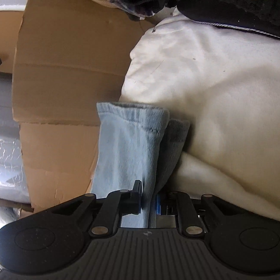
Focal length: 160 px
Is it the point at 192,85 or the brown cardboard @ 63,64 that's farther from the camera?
brown cardboard @ 63,64
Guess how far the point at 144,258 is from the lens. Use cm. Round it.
4
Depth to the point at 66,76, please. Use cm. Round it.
22
